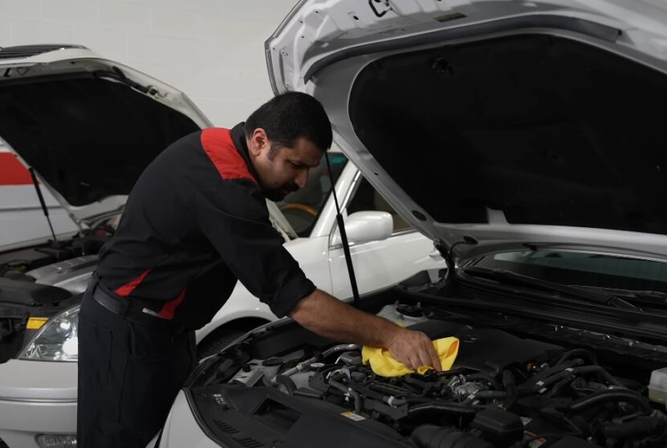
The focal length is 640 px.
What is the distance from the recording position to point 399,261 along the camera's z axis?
3.79 meters

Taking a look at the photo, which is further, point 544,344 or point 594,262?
point 594,262

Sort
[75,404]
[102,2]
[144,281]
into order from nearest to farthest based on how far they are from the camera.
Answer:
[144,281], [75,404], [102,2]

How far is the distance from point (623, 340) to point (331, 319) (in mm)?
880

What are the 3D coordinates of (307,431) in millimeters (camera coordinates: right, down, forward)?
(-62, 498, 1538)

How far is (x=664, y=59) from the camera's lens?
1336 millimetres

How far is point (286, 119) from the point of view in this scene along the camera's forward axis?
1.83m

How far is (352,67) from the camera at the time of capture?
204cm

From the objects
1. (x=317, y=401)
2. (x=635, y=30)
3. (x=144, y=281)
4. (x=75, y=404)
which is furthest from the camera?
(x=75, y=404)

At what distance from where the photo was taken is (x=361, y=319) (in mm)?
1854

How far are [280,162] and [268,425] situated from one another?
0.75 m

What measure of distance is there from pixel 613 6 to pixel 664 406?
0.98 m

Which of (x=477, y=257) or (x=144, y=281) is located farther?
(x=477, y=257)

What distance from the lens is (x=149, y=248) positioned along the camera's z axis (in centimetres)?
202

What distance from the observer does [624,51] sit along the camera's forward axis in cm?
140

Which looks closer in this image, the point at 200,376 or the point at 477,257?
the point at 200,376

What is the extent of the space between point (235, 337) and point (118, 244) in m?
1.28

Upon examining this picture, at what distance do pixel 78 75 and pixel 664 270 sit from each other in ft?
8.21

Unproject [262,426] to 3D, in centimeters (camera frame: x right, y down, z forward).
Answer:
(-19, 53, 166)

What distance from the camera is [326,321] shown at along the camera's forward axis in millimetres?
1844

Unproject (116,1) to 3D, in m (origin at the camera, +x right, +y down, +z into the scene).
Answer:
(-1.91, -1.96, 5.64)

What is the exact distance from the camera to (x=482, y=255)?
8.66ft

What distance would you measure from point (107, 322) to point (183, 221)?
1.50 ft
